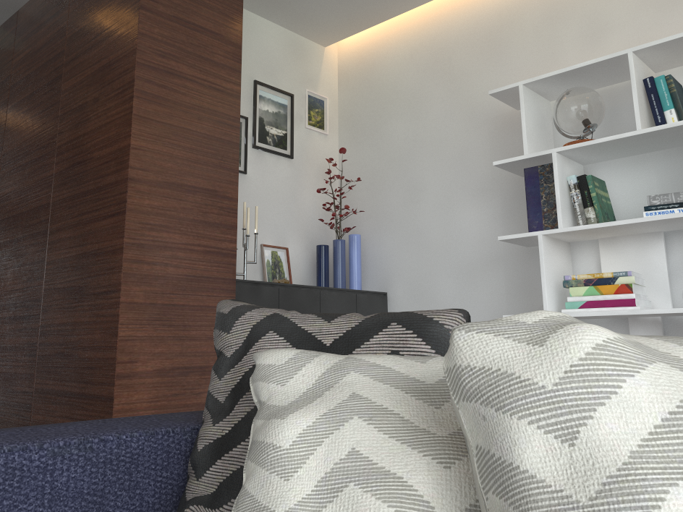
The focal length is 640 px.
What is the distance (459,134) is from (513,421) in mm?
3130

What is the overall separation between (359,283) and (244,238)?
0.85 metres

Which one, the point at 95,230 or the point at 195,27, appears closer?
the point at 95,230

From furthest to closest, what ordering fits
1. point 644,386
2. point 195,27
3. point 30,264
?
point 30,264 > point 195,27 > point 644,386

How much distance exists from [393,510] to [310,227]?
10.9 ft

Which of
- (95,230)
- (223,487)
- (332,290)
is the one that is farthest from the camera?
(332,290)

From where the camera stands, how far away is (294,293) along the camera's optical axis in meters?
3.17

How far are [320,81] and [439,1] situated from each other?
0.90m

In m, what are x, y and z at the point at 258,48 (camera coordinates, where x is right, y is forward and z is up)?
(-0.49, 3.69, 1.23)

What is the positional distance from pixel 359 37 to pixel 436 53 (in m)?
0.66

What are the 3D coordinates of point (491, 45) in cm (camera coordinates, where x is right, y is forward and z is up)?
(82, 343, 115)

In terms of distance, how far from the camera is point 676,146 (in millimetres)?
2736

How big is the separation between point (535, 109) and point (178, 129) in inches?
65.6

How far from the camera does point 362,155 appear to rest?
400 centimetres

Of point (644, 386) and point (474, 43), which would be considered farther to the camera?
point (474, 43)

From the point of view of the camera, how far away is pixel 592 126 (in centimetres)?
279

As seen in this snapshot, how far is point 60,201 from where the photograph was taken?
291 centimetres

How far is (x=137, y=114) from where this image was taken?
2.56 meters

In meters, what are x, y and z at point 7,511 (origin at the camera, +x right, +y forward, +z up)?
(-0.39, 0.77, -0.30)

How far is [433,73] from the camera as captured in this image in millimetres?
3673

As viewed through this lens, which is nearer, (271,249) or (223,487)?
(223,487)

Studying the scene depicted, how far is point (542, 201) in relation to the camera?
9.55 ft

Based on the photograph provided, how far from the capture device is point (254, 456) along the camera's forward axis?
0.71 metres
